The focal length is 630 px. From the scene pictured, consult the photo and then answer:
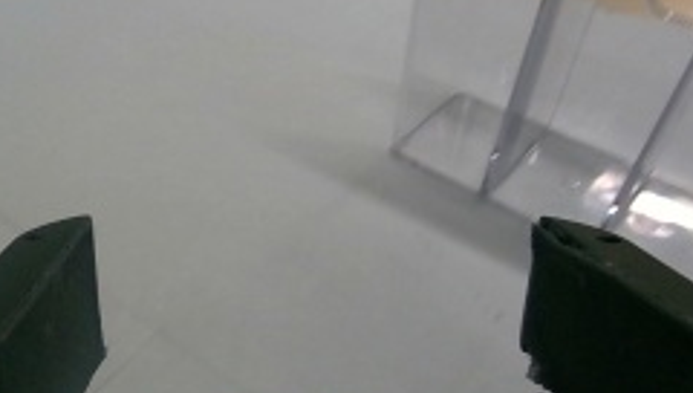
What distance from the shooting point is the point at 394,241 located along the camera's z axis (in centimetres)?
23.1

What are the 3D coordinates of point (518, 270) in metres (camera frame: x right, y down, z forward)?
(0.058, 0.026, 0.225)

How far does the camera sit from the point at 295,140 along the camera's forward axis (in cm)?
26.7

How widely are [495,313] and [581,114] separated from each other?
67 millimetres

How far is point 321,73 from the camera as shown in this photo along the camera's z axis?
0.305m

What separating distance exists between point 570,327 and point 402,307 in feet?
0.389

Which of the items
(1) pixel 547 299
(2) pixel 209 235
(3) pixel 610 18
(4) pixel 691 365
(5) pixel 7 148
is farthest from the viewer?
(5) pixel 7 148

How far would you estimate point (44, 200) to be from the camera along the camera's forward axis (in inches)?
9.03

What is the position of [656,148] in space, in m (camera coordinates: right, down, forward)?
(0.088, -0.013, 0.195)

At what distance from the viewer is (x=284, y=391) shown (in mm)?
183

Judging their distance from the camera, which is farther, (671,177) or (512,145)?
(512,145)

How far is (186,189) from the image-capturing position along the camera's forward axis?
0.240 m

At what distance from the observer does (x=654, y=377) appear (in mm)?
79

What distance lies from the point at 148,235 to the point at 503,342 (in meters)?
0.126

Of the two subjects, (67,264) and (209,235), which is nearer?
(67,264)

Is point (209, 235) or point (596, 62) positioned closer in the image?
point (596, 62)

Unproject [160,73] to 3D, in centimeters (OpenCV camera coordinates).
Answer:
(-9.0, -5.9, 29.6)

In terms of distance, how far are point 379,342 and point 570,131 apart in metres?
0.089

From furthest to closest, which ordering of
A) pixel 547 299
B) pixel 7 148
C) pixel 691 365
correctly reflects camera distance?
pixel 7 148
pixel 547 299
pixel 691 365

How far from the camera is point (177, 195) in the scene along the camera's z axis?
0.781 ft

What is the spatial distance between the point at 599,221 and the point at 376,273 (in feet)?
0.244

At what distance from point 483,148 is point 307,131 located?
0.249 ft

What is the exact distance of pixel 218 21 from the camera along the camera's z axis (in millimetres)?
335
